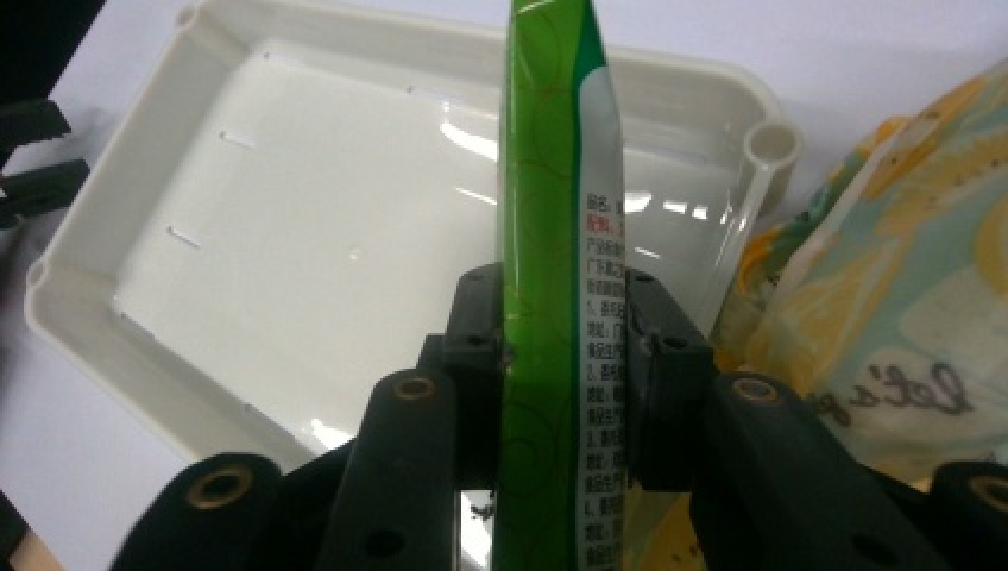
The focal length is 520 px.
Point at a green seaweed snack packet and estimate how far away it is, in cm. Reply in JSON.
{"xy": [557, 524], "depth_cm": 7.7}
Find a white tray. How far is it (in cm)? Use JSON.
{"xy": [279, 227], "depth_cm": 27.0}
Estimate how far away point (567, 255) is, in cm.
8.0
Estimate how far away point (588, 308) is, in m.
0.081
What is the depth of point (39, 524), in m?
0.276
